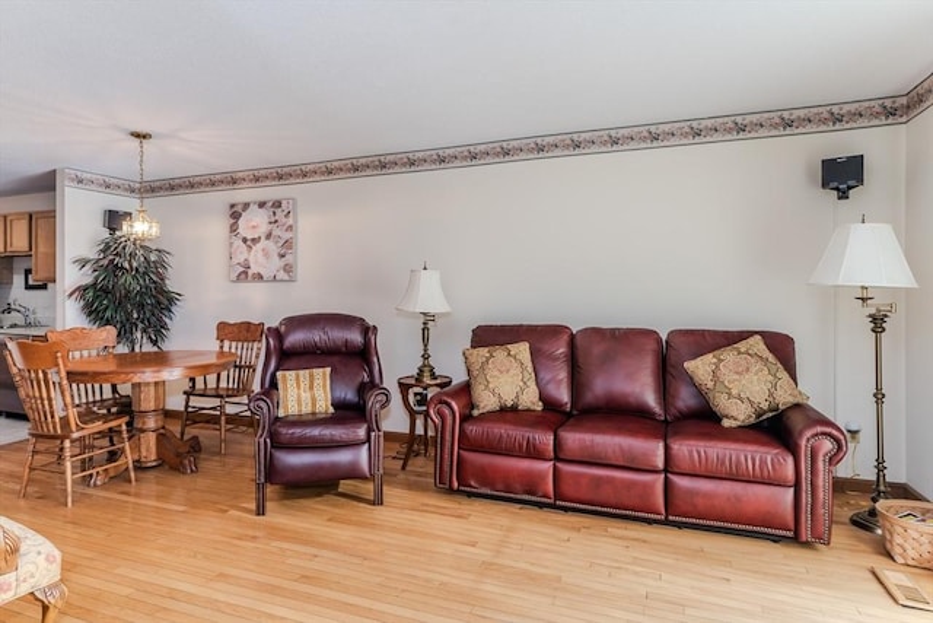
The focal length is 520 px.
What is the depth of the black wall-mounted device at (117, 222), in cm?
512.9
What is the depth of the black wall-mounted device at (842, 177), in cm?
325.0
